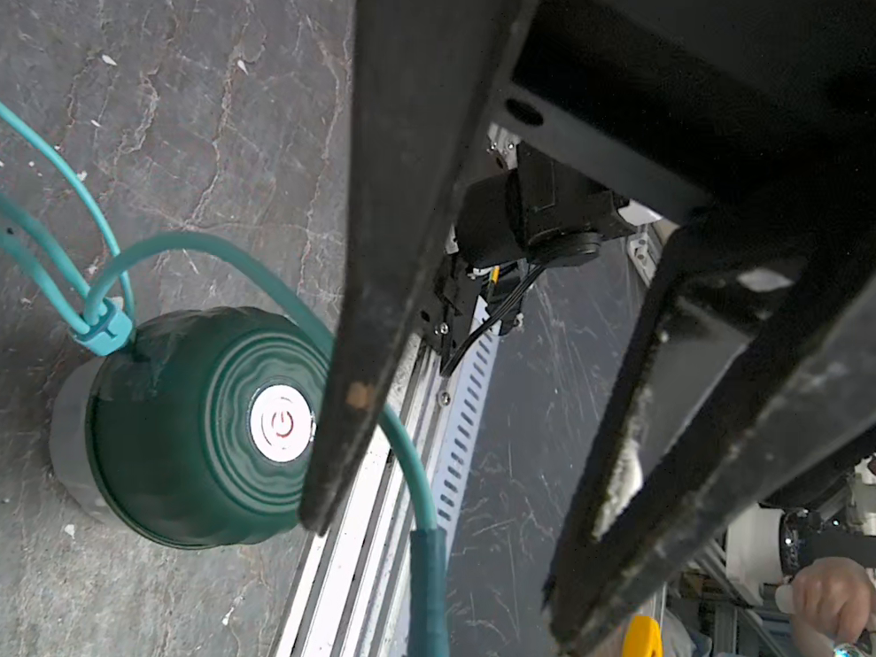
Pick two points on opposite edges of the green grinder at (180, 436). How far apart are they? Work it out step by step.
True size ~ 7.9 cm
Endpoints: (159, 542), (205, 310)
Apparent size = sqrt((205 - 159)**2 + (542 - 310)**2) = 237 px
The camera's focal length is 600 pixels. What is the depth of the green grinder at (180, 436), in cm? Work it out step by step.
Distance from the camera = focal length * true size / apparent size = 600 * 7.9 / 237 = 20.0 cm
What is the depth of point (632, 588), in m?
0.083
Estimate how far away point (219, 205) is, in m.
0.327
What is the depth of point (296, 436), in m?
0.217
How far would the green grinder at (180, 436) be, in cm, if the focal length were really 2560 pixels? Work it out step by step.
Distance from the camera = focal length * true size / apparent size = 2560 * 7.9 / 237 = 85.3 cm
